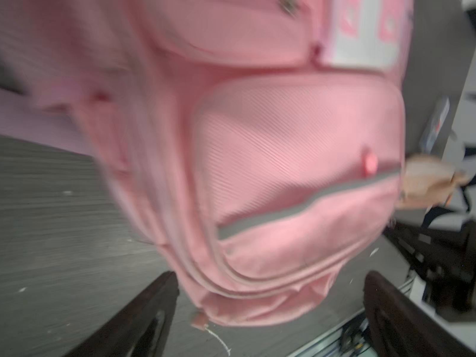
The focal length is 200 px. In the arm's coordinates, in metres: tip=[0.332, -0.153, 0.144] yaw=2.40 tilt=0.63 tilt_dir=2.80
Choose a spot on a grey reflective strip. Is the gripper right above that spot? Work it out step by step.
Grey reflective strip: at (228, 231)
Spot straight below the gripper: (222, 235)
Offset right in the picture ~ 0.004 m
Offset up in the picture ~ 0.001 m
Picture right, in the arm's axes = (cos(yaw), sin(yaw)) = (cos(2.40), sin(2.40)) = (-0.737, 0.675)
Picture up, in the arm's axes = (-sin(yaw), cos(yaw)) = (-0.675, -0.737)
Move = offset right * picture right + offset up * picture up = 0.004 * (-0.737, 0.675) + 0.001 * (-0.675, -0.737) = (-0.004, 0.002) m
New position = tip + move = (0.332, -0.153) + (-0.004, 0.002) = (0.328, -0.151) m
Distance to move = sqrt((-0.004)**2 + 0.002**2) = 0.004 m
Lined up (within 0.02 m)? 0.004 < 0.02, so yes
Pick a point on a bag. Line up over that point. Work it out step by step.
Bag: at (242, 122)
Spot straight below the gripper: (222, 235)
Offset right in the picture ~ 0.017 m
Offset up in the picture ~ 0.071 m
Picture right, in the arm's axes = (cos(yaw), sin(yaw)) = (cos(2.40), sin(2.40)) = (-0.737, 0.675)
Picture up, in the arm's axes = (-sin(yaw), cos(yaw)) = (-0.675, -0.737)
Move = offset right * picture right + offset up * picture up = 0.017 * (-0.737, 0.675) + 0.071 * (-0.675, -0.737) = (-0.060, -0.041) m
New position = tip + move = (0.332, -0.153) + (-0.060, -0.041) = (0.272, -0.194) m
Distance to move = sqrt((-0.060)**2 + (-0.041)**2) = 0.073 m
Lined up before moving (within 0.02 m)? 0.073 >= 0.02, so no
